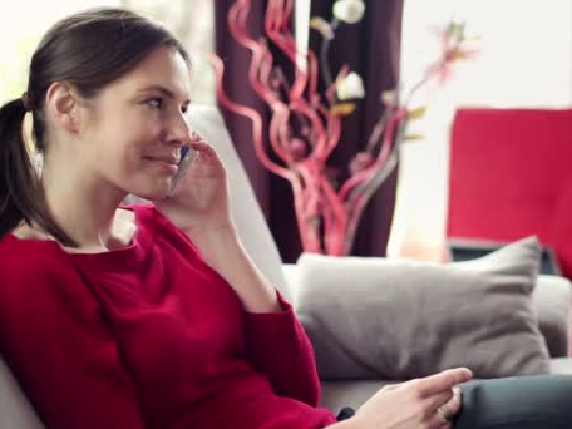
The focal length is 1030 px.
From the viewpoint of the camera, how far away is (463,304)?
1.95 metres

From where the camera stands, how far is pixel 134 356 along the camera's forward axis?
1297 mm

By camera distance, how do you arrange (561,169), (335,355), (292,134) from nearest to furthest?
(335,355) → (561,169) → (292,134)

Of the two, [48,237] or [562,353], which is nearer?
[48,237]

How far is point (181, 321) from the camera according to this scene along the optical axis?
1363 millimetres

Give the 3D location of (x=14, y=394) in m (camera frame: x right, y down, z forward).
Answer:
(-0.31, 0.21, 1.18)

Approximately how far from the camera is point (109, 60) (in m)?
1.29

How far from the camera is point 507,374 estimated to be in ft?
6.29

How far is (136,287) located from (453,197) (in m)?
1.69

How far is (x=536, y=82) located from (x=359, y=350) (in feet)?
6.76

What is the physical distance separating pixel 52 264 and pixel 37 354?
0.11 metres

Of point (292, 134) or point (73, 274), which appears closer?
point (73, 274)

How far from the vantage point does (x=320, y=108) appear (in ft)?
10.6

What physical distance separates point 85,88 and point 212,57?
1.84m

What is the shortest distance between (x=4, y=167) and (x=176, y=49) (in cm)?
27

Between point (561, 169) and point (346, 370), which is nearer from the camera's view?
point (346, 370)

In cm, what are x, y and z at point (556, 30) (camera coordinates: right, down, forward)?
(96, -66, 367)

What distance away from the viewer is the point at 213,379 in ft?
4.58

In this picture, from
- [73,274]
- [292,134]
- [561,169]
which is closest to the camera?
[73,274]

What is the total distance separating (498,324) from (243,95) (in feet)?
5.18

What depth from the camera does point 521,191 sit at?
286 centimetres

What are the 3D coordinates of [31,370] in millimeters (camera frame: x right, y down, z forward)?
(-295, 181, 1201)

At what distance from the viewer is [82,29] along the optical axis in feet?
4.30
